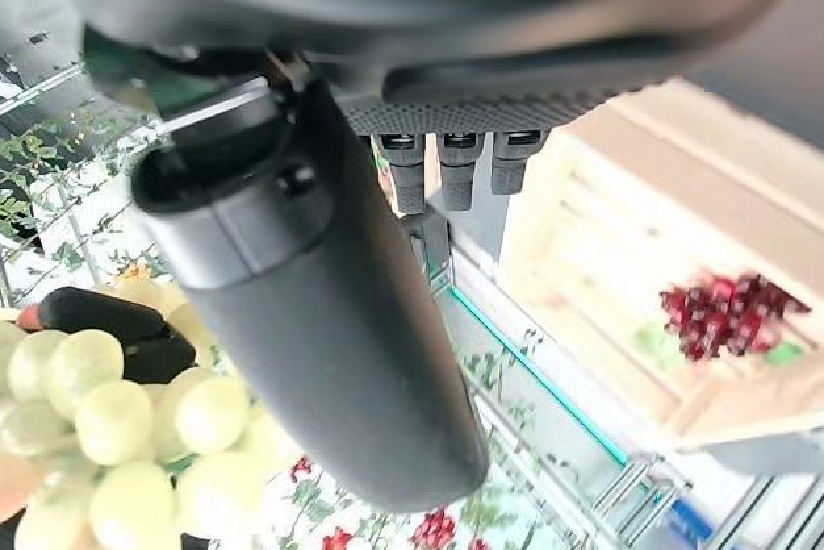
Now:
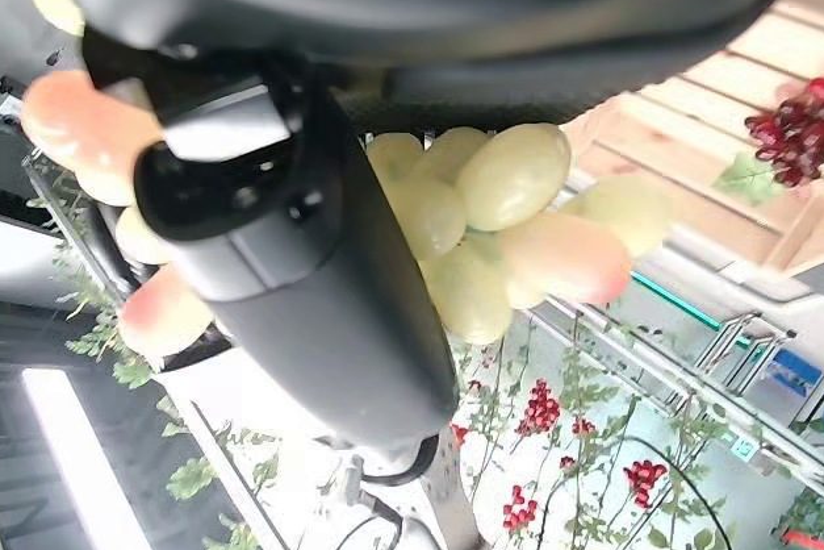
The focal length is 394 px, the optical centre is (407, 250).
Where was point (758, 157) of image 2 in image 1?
[666, 329]
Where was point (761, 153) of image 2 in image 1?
[669, 325]
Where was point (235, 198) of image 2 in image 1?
on the gripper
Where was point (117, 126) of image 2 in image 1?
out of view
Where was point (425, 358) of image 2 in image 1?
on the gripper
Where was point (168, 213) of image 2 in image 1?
on the gripper
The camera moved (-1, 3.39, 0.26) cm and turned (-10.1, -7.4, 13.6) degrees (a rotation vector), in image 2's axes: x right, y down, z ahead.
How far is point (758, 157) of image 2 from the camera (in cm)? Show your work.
In image 1: (666, 329)
Lens distortion: small
With the camera's turn undone = (666, 329) rotated by (10.1, 7.4, -13.6) degrees = (748, 188)
Disparity in y = 188 − 157 = 31 px
Pixels from centre = 188 − 250 = -62 px
Depth = (focal length × move down − pixels from centre × move ahead) / disparity = (394 × 3.39 − (-62) × 0.26) / 31 = (1335.66 − (-16.12)) / 31 = 1351.78 / 31 = 43.6 cm
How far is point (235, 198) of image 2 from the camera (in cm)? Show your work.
In image 1: it moves with the camera, so can't triangulate
Estimated depth ≈ 5.1 cm
